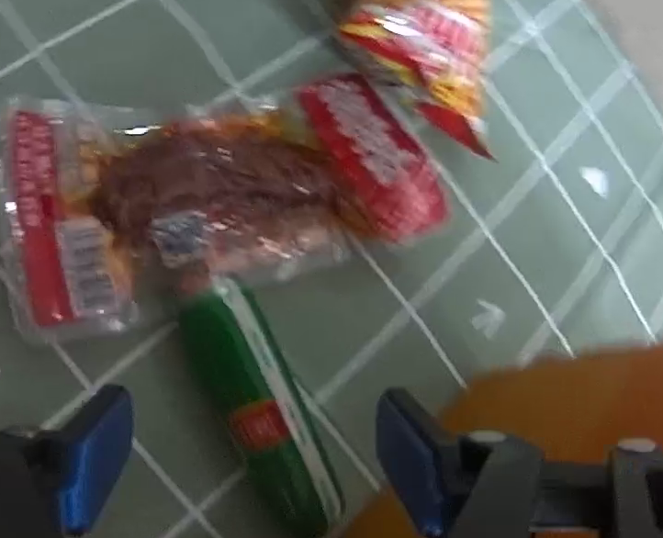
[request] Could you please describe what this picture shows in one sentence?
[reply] A gripper is positioned over a green surface with a pattern of white lines, on which lie a green sausage-shaped item, a clear pack of brownish food with red ends, and a red and yellow bag, with something orange-brown in the lower right.
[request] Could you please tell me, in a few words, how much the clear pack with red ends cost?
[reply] Sorry, the photo can't tell.
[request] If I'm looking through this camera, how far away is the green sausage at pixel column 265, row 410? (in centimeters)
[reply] 18.7 cm
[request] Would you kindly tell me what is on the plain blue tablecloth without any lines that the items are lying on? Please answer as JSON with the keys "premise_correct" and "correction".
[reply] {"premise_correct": false, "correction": "The surface under the items is green with a pattern of white lines, not plain blue."}
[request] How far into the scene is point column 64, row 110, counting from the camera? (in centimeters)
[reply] 19.3 cm
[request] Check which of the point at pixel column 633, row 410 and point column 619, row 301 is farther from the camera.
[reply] point column 619, row 301
